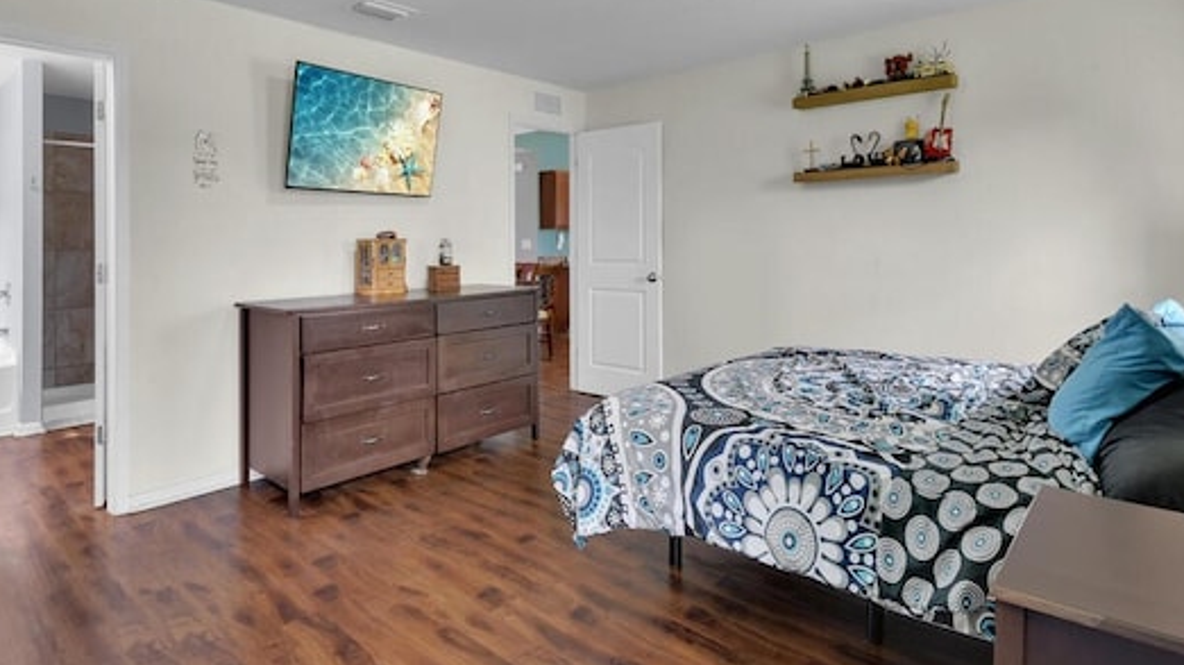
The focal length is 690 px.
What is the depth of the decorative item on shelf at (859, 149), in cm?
397.7
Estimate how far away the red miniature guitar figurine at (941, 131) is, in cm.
366.4
